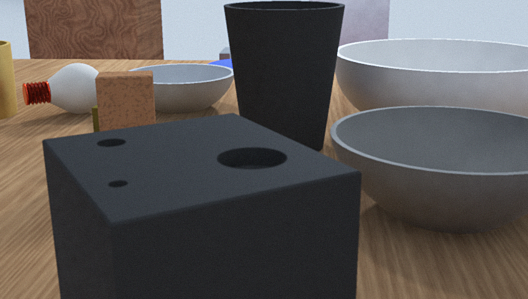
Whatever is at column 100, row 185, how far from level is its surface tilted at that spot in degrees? about 0 deg
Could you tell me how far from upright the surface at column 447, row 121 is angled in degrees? about 21 deg
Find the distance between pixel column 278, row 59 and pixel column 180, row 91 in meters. about 0.122m
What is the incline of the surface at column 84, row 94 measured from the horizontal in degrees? about 86 deg
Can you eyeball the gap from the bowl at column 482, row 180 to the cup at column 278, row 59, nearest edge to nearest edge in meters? about 0.042m
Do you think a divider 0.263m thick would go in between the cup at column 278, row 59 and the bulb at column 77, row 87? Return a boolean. false
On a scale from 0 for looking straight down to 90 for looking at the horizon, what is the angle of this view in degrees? about 73 deg
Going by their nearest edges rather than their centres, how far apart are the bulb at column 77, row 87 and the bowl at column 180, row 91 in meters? about 0.015m
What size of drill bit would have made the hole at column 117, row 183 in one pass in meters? about 0.004m
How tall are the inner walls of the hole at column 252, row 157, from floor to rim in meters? about 0.005m
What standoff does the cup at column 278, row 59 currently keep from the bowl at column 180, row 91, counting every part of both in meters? about 0.057m
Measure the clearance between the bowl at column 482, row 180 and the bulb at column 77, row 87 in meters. about 0.222m
